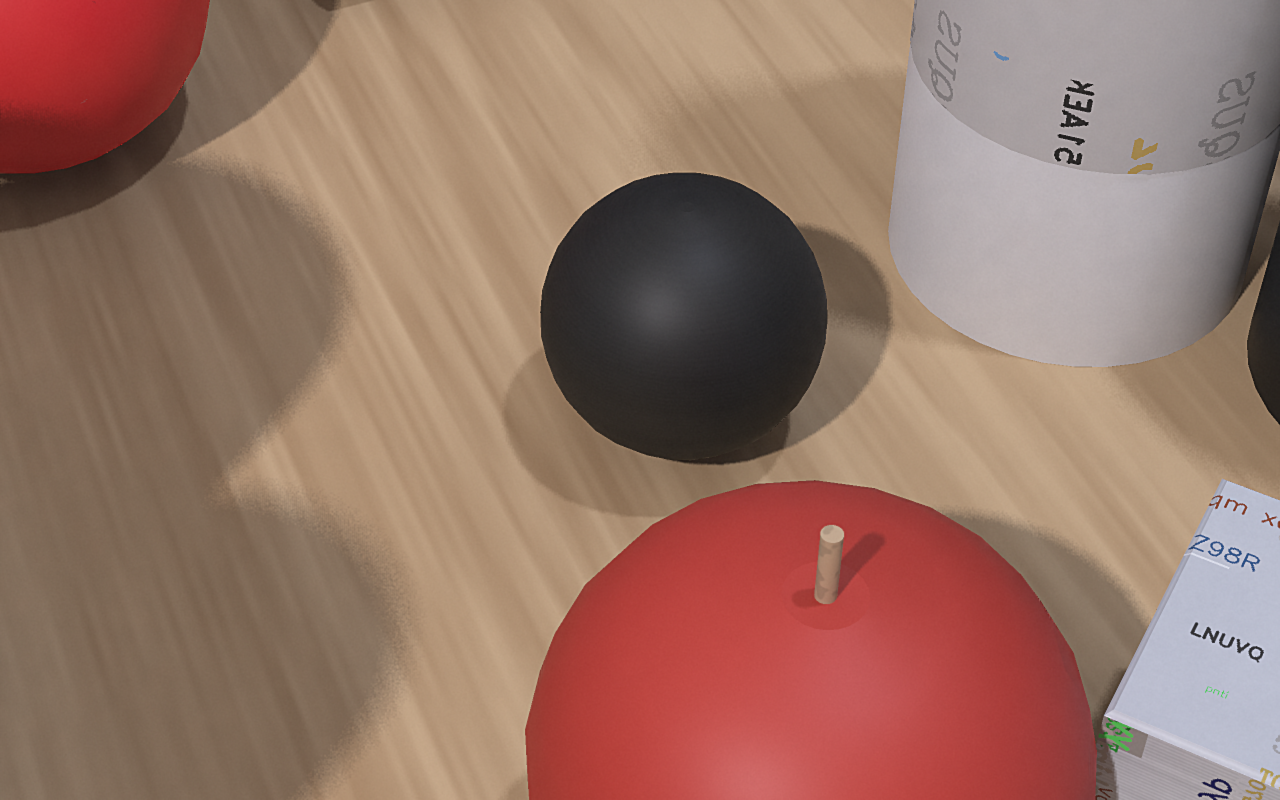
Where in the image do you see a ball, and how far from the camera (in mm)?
(683, 316), 308 mm

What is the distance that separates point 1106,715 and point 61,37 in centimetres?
19.5

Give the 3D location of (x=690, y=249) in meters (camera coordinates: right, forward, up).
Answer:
(0.007, 0.309, 0.021)

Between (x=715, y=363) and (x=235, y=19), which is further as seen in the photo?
(x=235, y=19)

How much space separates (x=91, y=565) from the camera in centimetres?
32.2

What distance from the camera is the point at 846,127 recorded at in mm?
395

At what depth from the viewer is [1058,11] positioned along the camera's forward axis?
308 millimetres

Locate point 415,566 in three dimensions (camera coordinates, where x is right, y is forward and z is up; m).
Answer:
(-0.033, 0.323, -0.024)

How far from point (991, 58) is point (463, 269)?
98 millimetres

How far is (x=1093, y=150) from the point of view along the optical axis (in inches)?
12.66

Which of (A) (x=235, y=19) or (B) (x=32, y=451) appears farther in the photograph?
(A) (x=235, y=19)

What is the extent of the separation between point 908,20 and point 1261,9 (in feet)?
0.385

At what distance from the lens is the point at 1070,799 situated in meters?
0.243

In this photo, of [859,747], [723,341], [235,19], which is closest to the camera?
[859,747]

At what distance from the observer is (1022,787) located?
0.774 feet

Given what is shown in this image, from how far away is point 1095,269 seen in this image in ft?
1.108

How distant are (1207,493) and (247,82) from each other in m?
0.186

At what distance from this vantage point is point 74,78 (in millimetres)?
351
